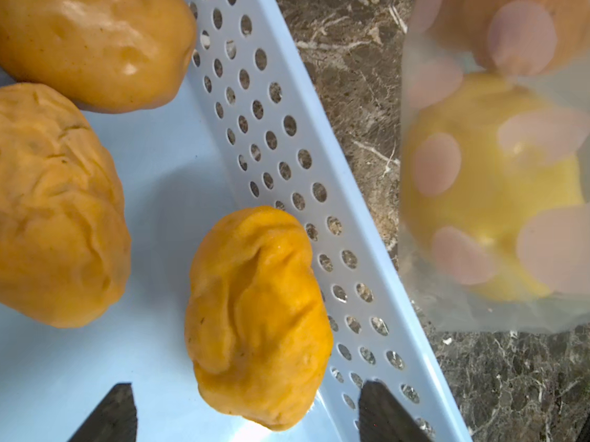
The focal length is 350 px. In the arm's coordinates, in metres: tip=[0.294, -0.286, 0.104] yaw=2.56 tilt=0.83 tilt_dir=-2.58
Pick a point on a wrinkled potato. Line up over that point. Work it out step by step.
Wrinkled potato: pixel (257, 319)
Spot straight below the gripper: (188, 367)
Error right in the picture ~ 0.018 m
Error up in the picture ~ 0.018 m
Picture right, in the arm's axes = (cos(yaw), sin(yaw)) = (cos(2.56), sin(2.56)) = (-0.836, 0.549)
Picture up, in the arm's axes = (-sin(yaw), cos(yaw)) = (-0.549, -0.836)
Move = error right * picture right + error up * picture up = 0.018 * (-0.836, 0.549) + 0.018 * (-0.549, -0.836) = (-0.025, -0.005) m
Goal = tip + move = (0.294, -0.286) + (-0.025, -0.005) = (0.269, -0.291) m
Length of the move = sqrt((-0.025)**2 + (-0.005)**2) = 0.025 m
Already lined up (within 0.02 m)? 0.025 >= 0.02, so no
